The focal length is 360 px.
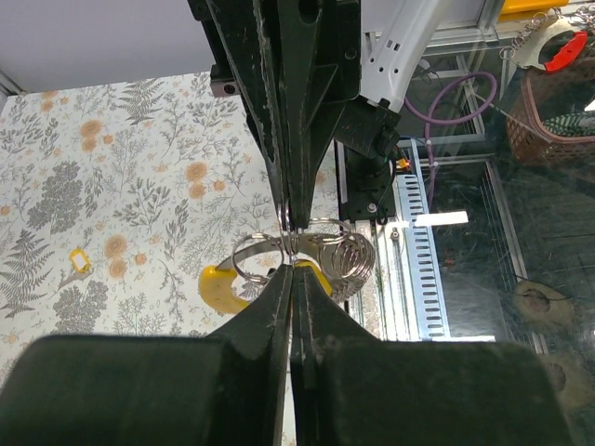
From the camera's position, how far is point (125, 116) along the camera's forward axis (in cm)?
71.2

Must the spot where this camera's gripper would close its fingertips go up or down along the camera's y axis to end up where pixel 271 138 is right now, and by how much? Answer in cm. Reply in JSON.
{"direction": "up", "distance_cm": 5.3}

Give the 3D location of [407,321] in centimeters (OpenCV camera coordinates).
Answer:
(14.4, 12.6, 48.2)

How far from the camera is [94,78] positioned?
0.806 meters

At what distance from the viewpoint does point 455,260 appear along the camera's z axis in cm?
50.7

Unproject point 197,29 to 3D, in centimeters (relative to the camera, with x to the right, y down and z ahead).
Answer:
(-20.1, -39.1, 70.4)

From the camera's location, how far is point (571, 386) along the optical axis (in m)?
0.427

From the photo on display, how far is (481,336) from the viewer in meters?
0.462

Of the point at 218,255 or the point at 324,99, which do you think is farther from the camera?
the point at 218,255

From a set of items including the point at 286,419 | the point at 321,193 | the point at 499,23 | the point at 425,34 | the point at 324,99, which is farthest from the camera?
the point at 499,23

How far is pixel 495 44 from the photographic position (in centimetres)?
67.2

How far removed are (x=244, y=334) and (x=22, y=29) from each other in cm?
91.3

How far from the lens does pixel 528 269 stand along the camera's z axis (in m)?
0.489

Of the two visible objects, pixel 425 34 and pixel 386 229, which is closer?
pixel 425 34

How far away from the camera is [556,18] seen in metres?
0.664

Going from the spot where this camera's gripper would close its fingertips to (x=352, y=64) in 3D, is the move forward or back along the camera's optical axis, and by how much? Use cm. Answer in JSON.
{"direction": "forward", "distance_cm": 2.3}

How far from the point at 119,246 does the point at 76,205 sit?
131 millimetres

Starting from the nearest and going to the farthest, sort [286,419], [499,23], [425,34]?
[286,419], [425,34], [499,23]

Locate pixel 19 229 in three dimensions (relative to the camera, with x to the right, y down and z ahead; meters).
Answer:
(-0.495, 0.002, 0.629)

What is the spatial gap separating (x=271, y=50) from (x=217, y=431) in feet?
0.425

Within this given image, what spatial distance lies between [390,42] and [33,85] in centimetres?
82.4

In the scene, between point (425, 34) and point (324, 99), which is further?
point (425, 34)

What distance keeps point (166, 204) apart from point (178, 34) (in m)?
0.362

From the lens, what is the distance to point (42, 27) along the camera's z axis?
696 mm

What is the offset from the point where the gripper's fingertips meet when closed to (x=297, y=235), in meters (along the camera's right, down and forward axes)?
(0.003, -0.015, 0.005)

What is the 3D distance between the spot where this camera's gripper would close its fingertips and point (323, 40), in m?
0.101

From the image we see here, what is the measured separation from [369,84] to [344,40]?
1.015 feet
